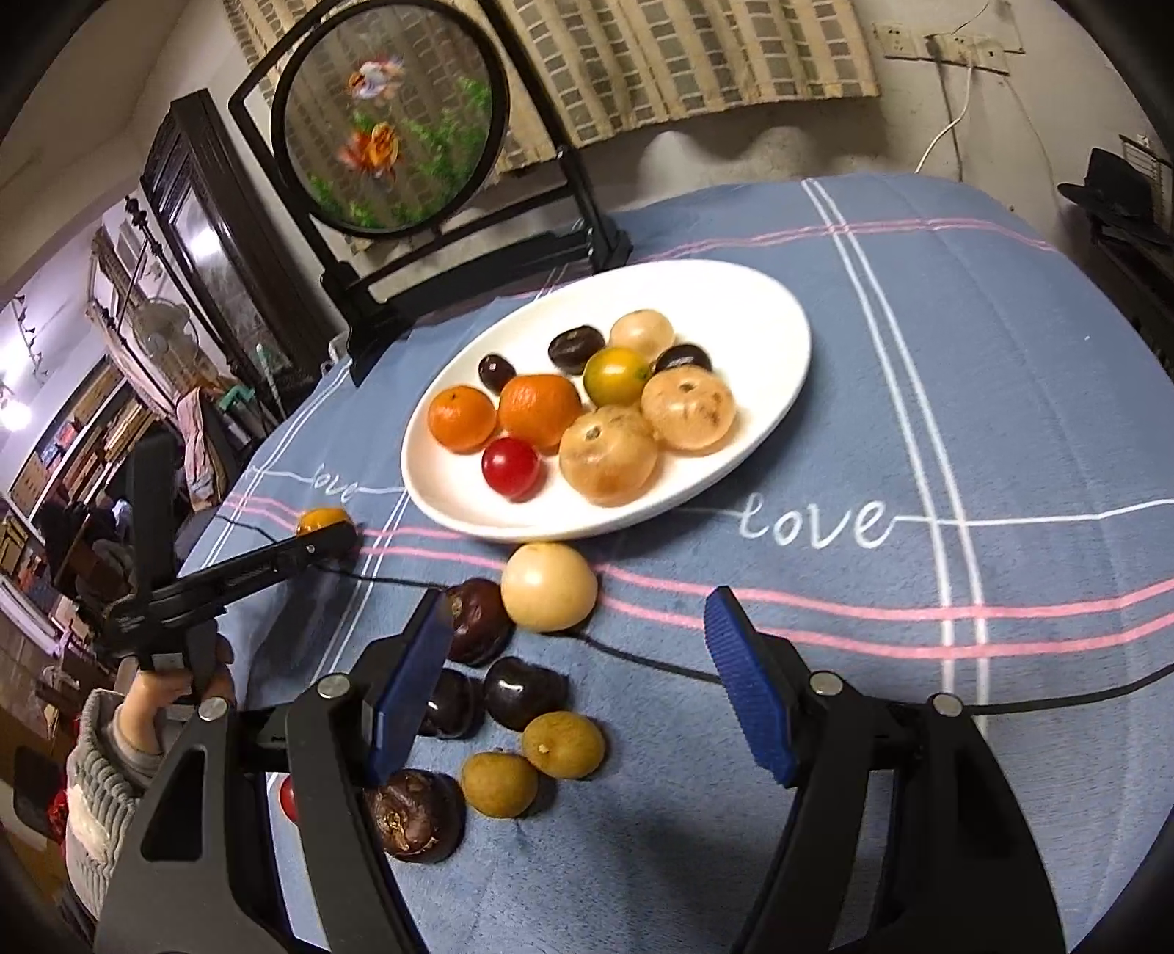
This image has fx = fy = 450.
Measuring distance in pixels from the image's bottom edge, which of the pale yellow round fruit at [646, 329] or the pale tan round fruit at [548, 584] is closer?
Answer:
the pale tan round fruit
Which direction should the pale tan round fruit at [548, 584] be pushed, away from the camera or toward the camera, so it ends up the same distance from the lens as the pale yellow round fruit at [646, 329]?
Answer:
away from the camera
